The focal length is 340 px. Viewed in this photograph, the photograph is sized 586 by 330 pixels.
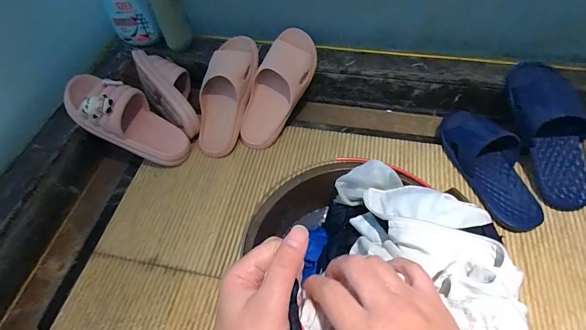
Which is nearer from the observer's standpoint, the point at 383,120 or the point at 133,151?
the point at 133,151

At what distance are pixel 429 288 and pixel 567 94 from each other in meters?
0.57

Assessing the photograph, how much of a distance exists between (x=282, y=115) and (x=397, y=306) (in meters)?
0.53

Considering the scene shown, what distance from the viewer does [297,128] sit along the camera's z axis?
2.416ft

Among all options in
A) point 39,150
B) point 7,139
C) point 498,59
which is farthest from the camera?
point 498,59

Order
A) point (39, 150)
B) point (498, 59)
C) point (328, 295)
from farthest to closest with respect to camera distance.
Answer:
point (498, 59) → point (39, 150) → point (328, 295)

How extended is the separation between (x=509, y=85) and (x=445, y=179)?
0.692 ft

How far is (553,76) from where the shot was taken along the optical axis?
0.63 metres

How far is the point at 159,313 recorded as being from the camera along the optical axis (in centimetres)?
53.9

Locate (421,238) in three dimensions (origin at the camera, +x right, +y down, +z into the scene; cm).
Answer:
(12.8, 7.3, 33.8)

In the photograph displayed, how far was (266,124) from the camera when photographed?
0.70 m

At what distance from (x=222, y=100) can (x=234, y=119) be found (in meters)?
0.05

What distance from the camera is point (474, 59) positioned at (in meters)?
0.69

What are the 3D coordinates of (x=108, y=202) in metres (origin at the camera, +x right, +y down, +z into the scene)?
(-0.367, 0.074, 0.679)

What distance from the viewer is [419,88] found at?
0.71 meters

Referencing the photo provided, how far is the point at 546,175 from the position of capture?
0.61 m

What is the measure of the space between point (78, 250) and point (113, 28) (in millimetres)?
467

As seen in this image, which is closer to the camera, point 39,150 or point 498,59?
point 39,150

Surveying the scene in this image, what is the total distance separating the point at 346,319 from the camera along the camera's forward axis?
214 millimetres

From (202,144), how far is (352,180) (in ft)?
1.25

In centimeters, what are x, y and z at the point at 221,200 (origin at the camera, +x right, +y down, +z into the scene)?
(-13.6, 6.9, 65.2)

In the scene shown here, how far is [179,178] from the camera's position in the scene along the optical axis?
2.215 feet
